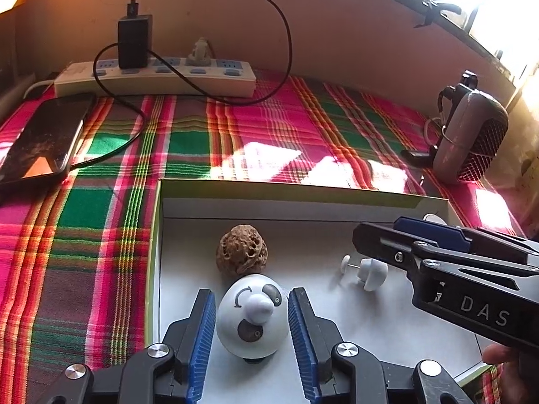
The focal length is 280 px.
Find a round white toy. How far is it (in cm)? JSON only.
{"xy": [251, 317], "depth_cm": 12.8}
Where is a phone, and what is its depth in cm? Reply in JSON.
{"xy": [37, 161], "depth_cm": 17.7}
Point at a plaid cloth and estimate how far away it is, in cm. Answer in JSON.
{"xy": [52, 293], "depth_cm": 13.4}
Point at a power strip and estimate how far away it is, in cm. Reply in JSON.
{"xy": [226, 77], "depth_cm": 29.7}
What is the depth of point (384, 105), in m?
0.43
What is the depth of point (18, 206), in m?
0.16
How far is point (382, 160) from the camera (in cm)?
29.6
